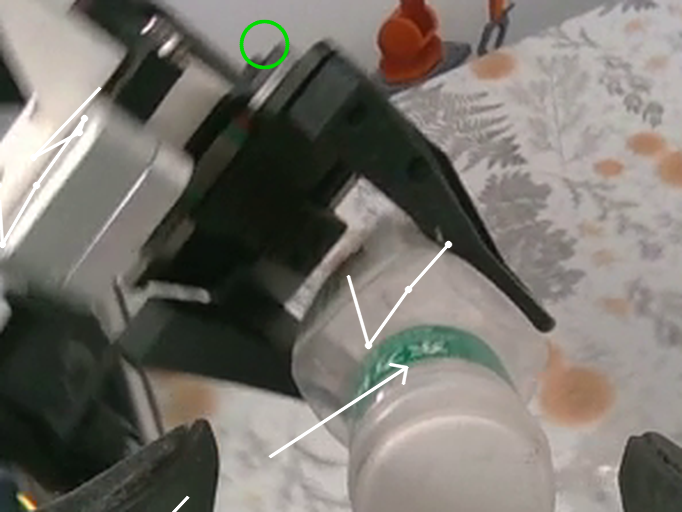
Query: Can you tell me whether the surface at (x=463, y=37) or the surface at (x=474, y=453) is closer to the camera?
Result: surface at (x=474, y=453)
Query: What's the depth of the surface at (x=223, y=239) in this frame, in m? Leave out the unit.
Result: 0.277
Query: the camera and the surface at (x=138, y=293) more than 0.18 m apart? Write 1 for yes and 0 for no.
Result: 1
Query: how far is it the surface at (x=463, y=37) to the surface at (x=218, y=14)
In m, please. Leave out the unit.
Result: 0.245
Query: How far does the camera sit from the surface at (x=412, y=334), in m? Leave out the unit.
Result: 0.215
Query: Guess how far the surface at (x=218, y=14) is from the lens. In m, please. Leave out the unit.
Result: 0.801
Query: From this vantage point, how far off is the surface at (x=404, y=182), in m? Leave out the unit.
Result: 0.266
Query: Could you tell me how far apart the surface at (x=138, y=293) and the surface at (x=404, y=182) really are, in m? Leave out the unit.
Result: 0.083
